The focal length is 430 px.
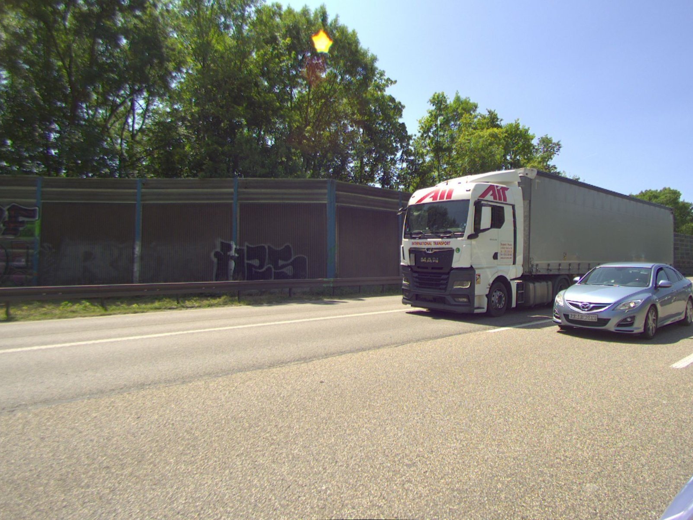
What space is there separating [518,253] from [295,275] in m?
9.74

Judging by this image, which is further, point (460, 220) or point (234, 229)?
point (234, 229)

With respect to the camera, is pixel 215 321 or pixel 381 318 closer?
pixel 215 321

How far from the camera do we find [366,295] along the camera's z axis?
17.3 m

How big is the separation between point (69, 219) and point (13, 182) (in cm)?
271

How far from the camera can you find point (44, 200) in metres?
18.5

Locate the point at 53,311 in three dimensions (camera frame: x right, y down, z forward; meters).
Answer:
(-7.61, 1.28, 11.63)

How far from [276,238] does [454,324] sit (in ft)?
34.7

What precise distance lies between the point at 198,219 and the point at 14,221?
7412mm

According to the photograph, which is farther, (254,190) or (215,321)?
(254,190)

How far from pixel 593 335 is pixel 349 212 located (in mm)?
12410

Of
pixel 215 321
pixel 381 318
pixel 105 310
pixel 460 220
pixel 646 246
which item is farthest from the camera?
pixel 646 246

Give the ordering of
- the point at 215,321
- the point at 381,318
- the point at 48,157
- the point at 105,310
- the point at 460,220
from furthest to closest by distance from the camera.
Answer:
the point at 48,157
the point at 460,220
the point at 105,310
the point at 381,318
the point at 215,321

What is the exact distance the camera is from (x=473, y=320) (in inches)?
410

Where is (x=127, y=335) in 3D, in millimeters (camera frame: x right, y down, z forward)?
(-4207, 1393, 8517)

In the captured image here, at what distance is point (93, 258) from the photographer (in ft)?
60.1

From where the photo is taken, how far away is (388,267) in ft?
67.3

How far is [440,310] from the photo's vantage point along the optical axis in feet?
40.3

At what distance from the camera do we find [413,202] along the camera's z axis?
40.2 feet

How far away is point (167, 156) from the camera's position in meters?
21.3

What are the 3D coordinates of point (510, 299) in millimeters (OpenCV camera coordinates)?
(4464, 1031, 11505)

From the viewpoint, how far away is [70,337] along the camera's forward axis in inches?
325

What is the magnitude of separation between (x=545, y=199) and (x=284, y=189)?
1063 cm
